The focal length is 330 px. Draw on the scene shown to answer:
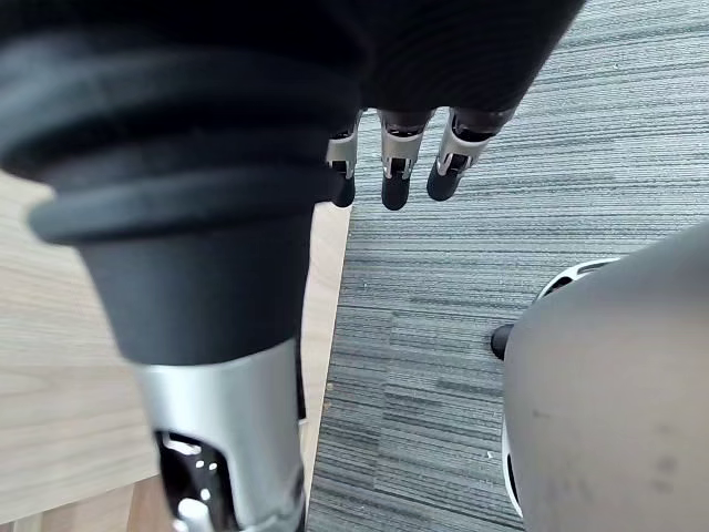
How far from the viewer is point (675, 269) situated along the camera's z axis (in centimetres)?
11.4

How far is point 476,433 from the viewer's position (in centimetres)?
52.6

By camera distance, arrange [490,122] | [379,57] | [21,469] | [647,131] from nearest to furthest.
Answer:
[379,57]
[490,122]
[21,469]
[647,131]

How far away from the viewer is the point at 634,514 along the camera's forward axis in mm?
101

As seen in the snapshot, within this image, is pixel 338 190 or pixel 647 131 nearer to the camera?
pixel 338 190

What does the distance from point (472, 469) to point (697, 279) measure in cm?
51.3

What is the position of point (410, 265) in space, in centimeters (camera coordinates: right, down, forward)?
(12.1, -2.7, 62.3)

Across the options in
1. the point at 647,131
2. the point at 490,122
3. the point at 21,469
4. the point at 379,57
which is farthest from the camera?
the point at 647,131

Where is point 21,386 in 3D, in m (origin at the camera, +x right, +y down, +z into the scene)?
(-0.245, 0.081, 0.246)

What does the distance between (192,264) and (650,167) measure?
70.6 centimetres

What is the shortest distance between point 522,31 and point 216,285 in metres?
0.07

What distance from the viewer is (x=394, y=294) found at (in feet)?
2.04

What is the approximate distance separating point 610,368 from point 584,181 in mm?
562

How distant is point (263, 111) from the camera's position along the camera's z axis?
0.05 meters

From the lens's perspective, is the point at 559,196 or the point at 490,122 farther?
the point at 559,196

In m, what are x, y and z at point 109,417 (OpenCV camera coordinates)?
(-0.200, 0.116, 0.279)

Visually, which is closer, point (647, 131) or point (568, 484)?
point (568, 484)

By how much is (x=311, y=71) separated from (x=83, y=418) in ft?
1.09

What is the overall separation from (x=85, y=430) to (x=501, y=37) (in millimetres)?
356

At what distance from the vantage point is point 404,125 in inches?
4.58

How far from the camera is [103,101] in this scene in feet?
0.14

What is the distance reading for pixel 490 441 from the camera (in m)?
0.52

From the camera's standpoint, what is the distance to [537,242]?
555 mm
